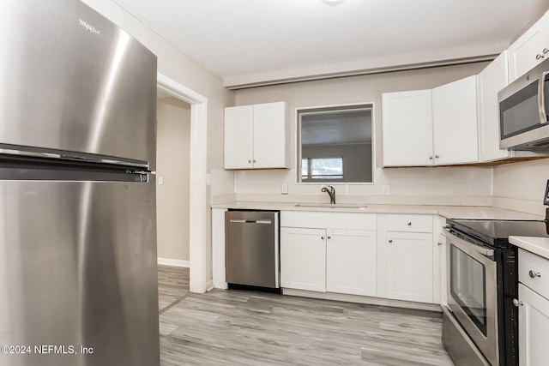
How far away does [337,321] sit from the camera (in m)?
2.34

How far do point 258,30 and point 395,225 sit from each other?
2.11m

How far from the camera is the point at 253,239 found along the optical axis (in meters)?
2.89

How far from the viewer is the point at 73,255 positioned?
88cm

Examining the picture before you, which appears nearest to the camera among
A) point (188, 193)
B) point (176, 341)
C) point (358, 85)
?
point (176, 341)

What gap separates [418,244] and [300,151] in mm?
1703

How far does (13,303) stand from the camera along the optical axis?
723 millimetres

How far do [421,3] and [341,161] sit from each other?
172 centimetres

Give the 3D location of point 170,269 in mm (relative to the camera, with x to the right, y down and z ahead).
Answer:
(-1426, 1185, 3814)

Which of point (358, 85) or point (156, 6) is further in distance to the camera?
point (358, 85)

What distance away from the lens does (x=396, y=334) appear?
6.96 ft

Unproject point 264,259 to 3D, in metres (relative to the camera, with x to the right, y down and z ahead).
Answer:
(-0.10, 0.78, 2.85)

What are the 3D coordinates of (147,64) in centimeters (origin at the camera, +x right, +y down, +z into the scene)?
(-56, -52, 123)

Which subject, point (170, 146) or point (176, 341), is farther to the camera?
point (170, 146)

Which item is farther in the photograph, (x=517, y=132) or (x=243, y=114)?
(x=243, y=114)

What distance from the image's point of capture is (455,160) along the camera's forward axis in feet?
8.34

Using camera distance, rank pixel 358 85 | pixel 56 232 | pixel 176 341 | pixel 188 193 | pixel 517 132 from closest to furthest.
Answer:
1. pixel 56 232
2. pixel 517 132
3. pixel 176 341
4. pixel 358 85
5. pixel 188 193

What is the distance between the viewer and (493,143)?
7.02ft

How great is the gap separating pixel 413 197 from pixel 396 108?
0.98m

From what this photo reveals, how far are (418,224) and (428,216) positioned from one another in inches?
4.3

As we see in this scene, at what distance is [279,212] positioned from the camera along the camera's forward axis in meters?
2.87

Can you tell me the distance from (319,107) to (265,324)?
2.45 meters

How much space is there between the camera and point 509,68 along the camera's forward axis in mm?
1931
